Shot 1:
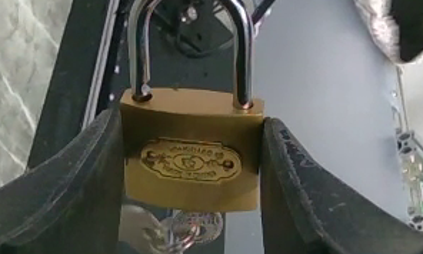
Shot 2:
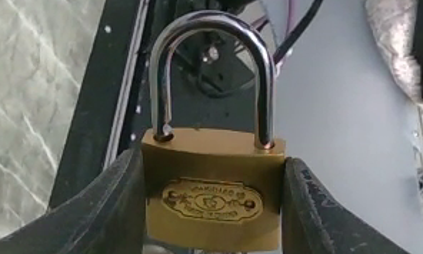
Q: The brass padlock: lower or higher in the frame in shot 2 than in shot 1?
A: lower
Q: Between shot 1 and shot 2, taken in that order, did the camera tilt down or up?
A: up
